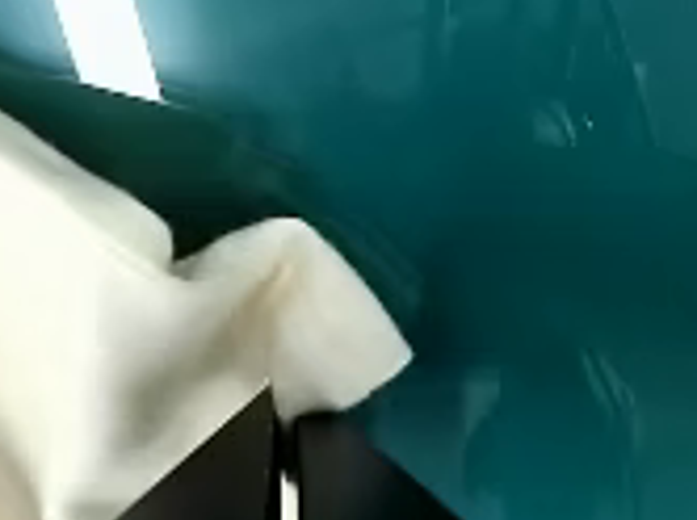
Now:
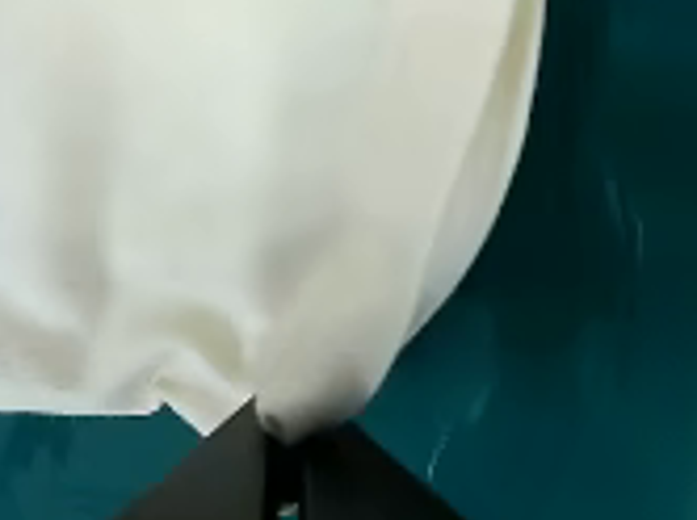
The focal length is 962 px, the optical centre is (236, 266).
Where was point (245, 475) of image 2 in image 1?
on the gripper
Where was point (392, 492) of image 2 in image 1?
on the gripper
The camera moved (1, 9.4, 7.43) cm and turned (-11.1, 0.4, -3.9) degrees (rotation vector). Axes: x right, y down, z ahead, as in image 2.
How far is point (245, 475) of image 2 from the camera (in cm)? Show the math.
Match in image 1: it moves with the camera, so can't triangulate
Depth ≈ 12.8 cm
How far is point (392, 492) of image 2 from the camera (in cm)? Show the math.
Match in image 1: it moves with the camera, so can't triangulate
Depth ≈ 12.1 cm
